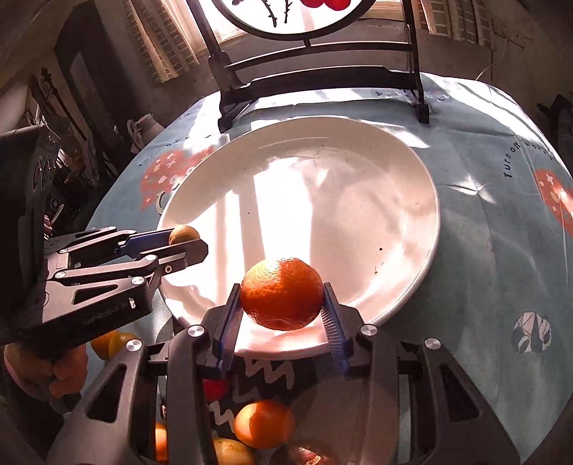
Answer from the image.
Pixel x=102, y=259 is at a depth of 127 mm.
Pixel x=110, y=317 is at a depth of 70 mm.
Pixel x=230, y=101 is at a depth of 365 mm.
Pixel x=463, y=268 is at a depth of 127 mm.
Pixel x=378, y=165 is at a depth of 199 mm.
Pixel x=355, y=410 is at a depth of 101 mm.
The distance from the camera to pixel x=346, y=169 is 213 mm.
The distance from pixel x=102, y=259 to pixel x=230, y=101 is 367 mm.
